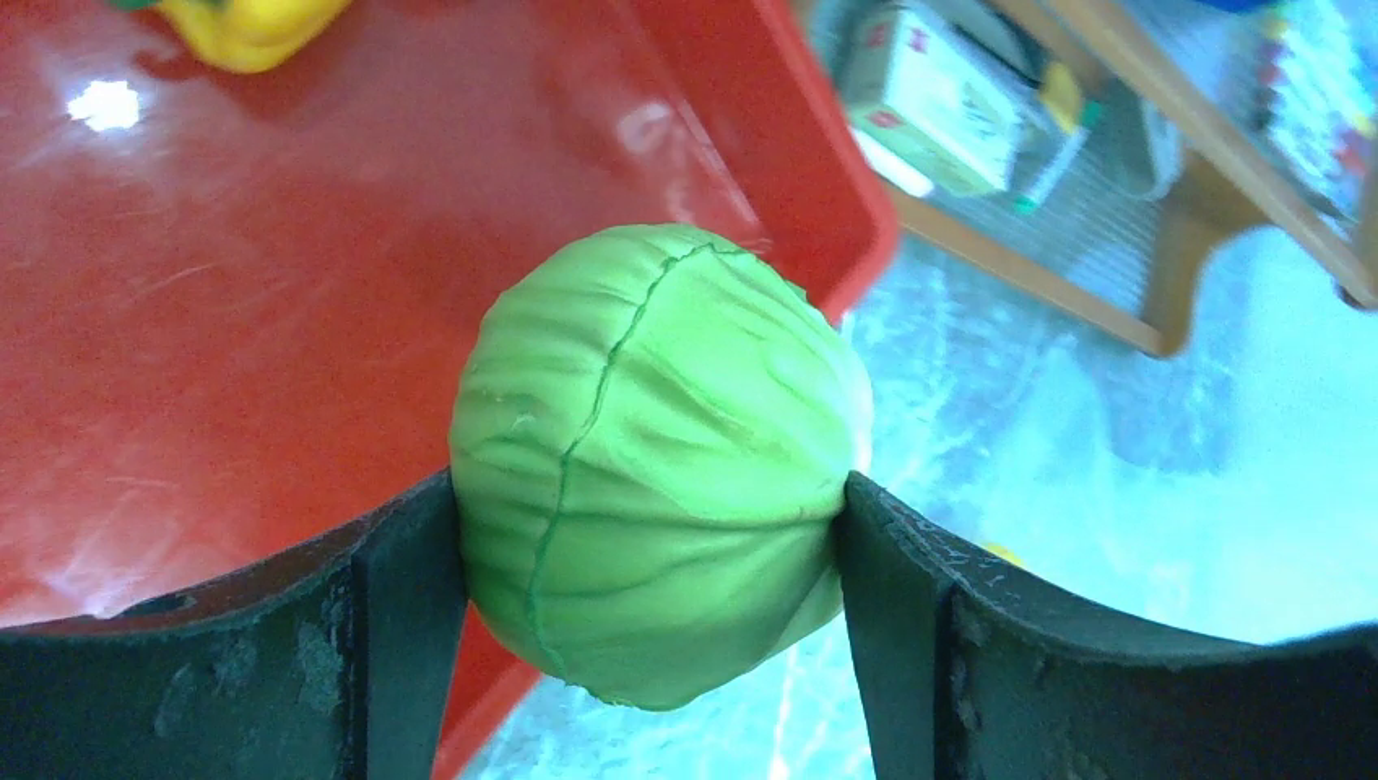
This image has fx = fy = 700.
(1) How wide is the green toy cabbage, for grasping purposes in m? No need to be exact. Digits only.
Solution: 0.07
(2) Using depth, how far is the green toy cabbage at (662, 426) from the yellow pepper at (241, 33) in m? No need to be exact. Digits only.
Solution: 0.20
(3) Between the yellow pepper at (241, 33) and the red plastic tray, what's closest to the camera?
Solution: yellow pepper
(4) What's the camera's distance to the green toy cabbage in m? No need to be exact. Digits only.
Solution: 0.11
